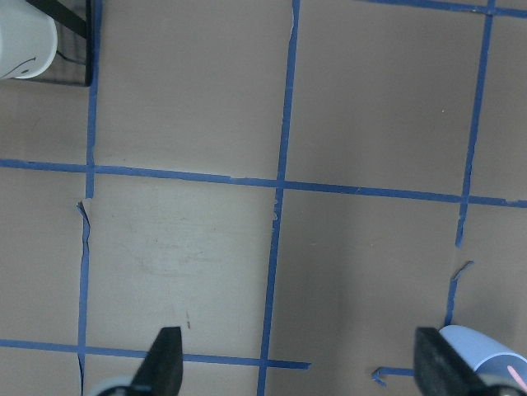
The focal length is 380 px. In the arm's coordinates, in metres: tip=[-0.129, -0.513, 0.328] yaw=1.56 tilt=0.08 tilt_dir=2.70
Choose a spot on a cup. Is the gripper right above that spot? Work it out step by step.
Cup: at (28, 32)
Where the gripper would land: (269, 233)
Gap right in the image ≈ -0.225 m
Gap up in the image ≈ 0.212 m
Image right, in the arm's axes = (cos(yaw), sin(yaw)) = (cos(1.56), sin(1.56)) = (0.011, 1.000)
Image up, in the arm's axes = (-sin(yaw), cos(yaw)) = (-1.000, 0.011)
Move = gap right * image right + gap up * image up = -0.225 * (0.011, 1.000) + 0.212 * (-1.000, 0.011) = (-0.214, -0.223) m
Goal = tip + move = (-0.129, -0.513) + (-0.214, -0.223) = (-0.343, -0.736) m
Distance to move = sqrt((-0.214)^2 + (-0.223)^2) = 0.309 m
Lined up (within 0.02 m)? 0.309 >= 0.02, so no
